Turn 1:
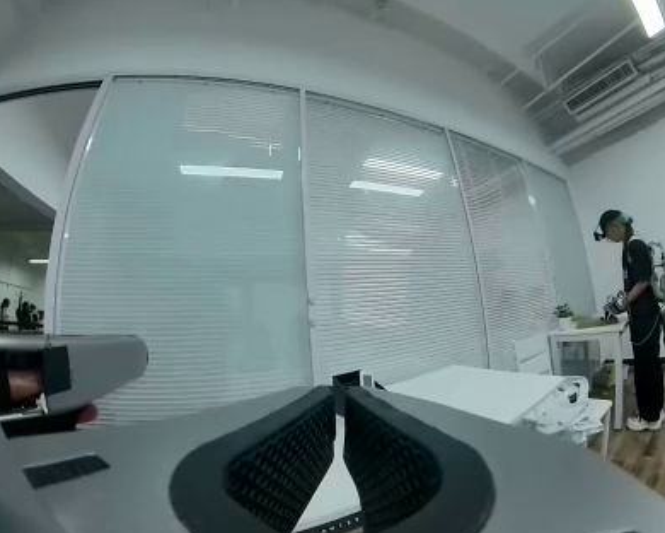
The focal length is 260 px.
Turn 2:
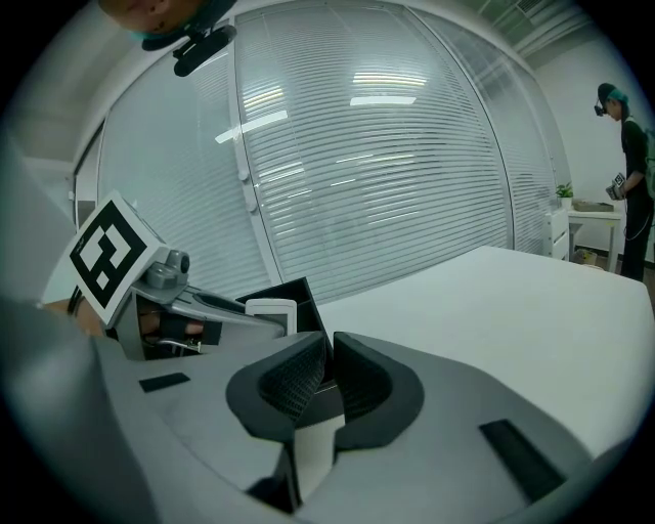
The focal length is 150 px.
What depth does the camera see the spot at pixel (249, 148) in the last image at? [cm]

38.8 cm

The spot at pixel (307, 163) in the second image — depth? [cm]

40.8 cm

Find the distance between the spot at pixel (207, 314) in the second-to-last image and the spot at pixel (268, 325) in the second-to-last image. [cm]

25.8 cm

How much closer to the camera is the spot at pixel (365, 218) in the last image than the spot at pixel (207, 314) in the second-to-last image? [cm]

54.7 cm

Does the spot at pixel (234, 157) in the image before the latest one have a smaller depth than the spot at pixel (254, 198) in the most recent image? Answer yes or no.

No

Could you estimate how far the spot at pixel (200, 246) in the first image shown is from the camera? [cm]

103.8 cm

